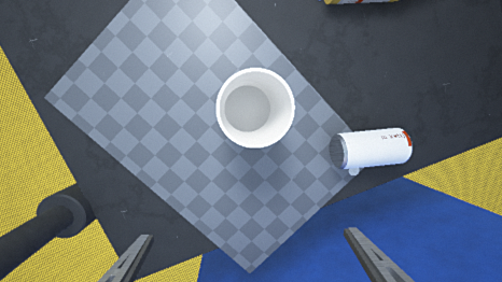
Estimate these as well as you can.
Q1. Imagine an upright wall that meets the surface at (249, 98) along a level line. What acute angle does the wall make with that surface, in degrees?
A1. 90°.

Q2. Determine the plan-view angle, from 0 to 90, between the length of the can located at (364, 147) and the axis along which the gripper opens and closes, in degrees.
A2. 3°.

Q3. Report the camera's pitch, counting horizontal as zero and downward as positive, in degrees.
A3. 80°.

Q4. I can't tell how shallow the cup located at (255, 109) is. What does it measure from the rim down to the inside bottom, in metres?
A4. 0.143 meters.

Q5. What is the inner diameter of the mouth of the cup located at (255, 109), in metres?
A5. 0.090 meters.

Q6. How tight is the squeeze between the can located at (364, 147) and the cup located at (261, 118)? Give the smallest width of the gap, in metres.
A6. 0.120 meters.

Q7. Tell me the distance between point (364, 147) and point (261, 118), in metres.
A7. 0.186 meters.

